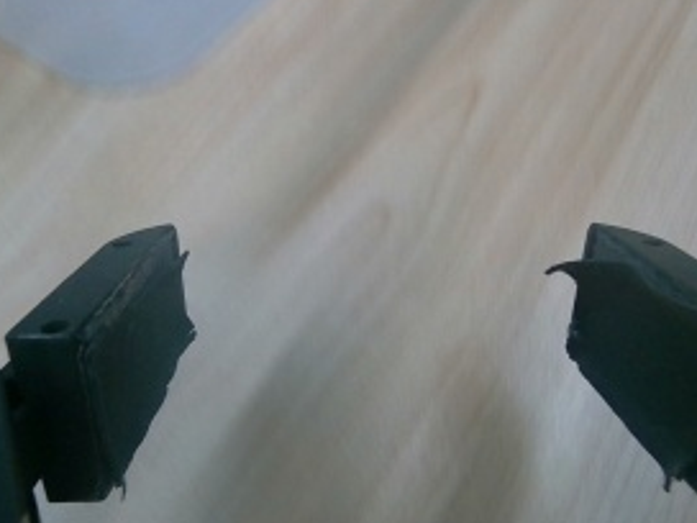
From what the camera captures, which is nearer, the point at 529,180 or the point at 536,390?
the point at 536,390

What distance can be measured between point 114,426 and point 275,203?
8.0 centimetres

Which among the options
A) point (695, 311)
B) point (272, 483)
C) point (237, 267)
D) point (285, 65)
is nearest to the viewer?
point (695, 311)

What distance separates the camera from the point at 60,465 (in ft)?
0.24

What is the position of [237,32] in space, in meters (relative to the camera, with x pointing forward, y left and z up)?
(0.172, 0.034, 0.070)

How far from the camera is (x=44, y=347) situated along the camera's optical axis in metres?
0.07

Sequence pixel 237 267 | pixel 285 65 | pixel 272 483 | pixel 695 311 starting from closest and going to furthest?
pixel 695 311, pixel 272 483, pixel 237 267, pixel 285 65

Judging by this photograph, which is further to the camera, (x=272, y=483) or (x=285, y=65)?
(x=285, y=65)

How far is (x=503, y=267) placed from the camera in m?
0.14

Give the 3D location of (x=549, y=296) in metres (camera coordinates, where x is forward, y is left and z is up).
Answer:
(0.133, -0.048, -0.008)

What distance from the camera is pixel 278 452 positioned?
0.12 metres

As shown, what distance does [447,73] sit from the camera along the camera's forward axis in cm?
16.4

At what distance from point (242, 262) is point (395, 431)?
5.4 cm

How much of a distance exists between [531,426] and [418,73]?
0.10 m

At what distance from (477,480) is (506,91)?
4.21 inches

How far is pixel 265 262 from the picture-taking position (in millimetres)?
137

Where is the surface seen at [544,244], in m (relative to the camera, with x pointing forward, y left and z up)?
(0.139, -0.049, 0.004)

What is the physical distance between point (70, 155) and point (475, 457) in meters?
0.13

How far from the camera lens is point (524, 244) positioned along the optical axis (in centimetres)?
13.9

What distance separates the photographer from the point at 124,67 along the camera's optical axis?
165 mm

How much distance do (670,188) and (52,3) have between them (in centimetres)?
19.3

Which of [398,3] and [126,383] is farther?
[398,3]

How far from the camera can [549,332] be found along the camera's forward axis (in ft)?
0.42
